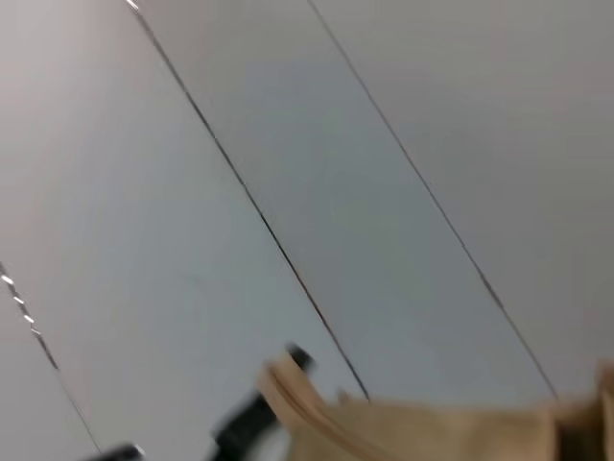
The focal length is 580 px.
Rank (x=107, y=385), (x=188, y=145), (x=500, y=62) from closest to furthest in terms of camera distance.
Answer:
(x=500, y=62) → (x=107, y=385) → (x=188, y=145)

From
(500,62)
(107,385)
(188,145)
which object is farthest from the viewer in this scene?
(188,145)

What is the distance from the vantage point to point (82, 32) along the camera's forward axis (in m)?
0.986

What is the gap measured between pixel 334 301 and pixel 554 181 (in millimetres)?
403

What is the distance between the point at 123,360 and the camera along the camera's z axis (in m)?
0.874

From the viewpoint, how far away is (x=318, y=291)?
39.21 inches

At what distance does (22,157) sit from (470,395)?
30.24 inches

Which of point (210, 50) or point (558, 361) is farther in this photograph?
point (210, 50)

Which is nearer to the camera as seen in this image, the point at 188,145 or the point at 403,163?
the point at 403,163

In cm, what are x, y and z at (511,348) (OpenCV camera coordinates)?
(27.5, 16.1, 81.2)

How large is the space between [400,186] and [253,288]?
310 mm

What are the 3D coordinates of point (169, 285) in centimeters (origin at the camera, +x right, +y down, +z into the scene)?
(-23.0, 8.6, 92.9)

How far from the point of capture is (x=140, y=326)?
897 millimetres

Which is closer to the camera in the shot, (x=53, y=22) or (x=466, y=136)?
(x=466, y=136)

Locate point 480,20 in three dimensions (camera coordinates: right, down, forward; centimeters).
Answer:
(20.9, -26.5, 73.7)

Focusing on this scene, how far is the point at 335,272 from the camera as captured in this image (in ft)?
3.139

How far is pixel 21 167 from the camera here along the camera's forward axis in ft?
2.936

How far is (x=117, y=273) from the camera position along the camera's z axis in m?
0.905

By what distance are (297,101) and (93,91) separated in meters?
0.348

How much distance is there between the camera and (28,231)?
874 mm

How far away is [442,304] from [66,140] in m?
0.639

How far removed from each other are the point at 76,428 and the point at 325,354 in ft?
1.310

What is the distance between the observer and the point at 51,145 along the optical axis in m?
0.921
